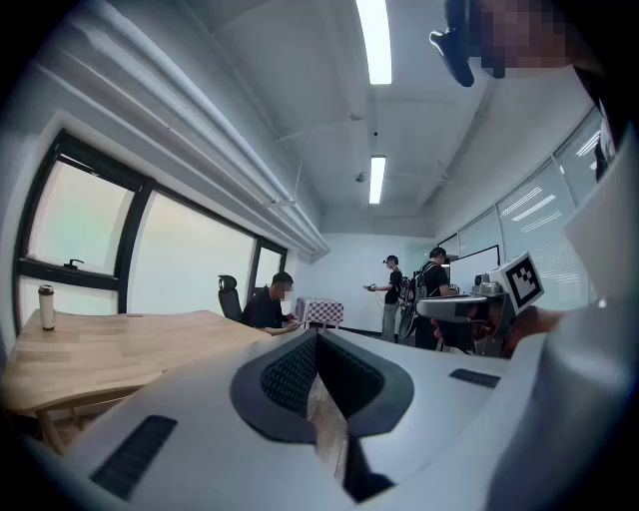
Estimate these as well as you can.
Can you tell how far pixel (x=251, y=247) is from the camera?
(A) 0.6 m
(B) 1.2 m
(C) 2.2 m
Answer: (C)
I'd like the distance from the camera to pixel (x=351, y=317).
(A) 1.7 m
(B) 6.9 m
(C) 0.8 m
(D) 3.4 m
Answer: (D)
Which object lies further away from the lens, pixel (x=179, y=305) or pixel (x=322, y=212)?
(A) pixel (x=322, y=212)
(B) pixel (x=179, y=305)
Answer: (A)
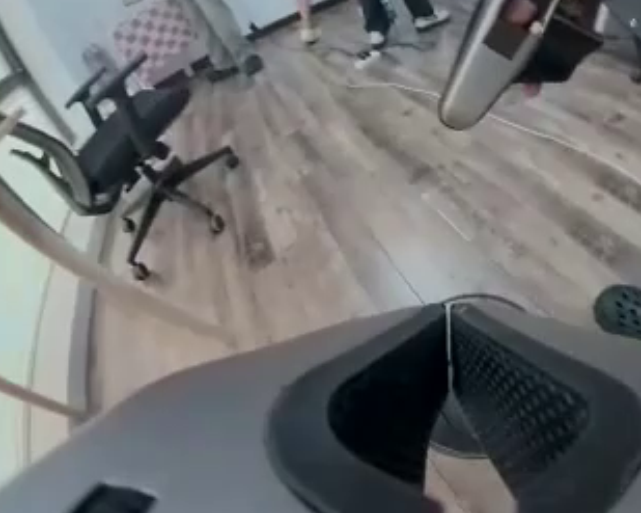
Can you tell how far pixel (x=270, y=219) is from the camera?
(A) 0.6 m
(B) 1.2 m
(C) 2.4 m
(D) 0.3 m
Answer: (B)
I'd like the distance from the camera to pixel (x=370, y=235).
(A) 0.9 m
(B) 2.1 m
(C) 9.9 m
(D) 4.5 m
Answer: (A)
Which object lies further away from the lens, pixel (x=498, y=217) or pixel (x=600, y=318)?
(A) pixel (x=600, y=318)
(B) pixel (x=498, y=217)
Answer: (B)
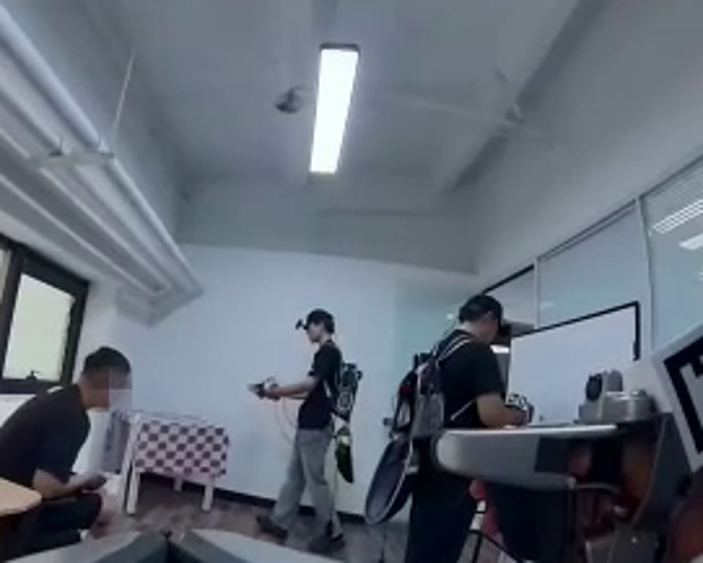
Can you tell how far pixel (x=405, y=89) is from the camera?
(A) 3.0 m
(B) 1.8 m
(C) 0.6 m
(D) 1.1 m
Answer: (A)
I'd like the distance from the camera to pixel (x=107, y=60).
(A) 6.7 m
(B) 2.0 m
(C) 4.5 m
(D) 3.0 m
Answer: (B)
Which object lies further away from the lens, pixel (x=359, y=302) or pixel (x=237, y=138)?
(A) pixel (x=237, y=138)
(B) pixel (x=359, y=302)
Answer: (B)
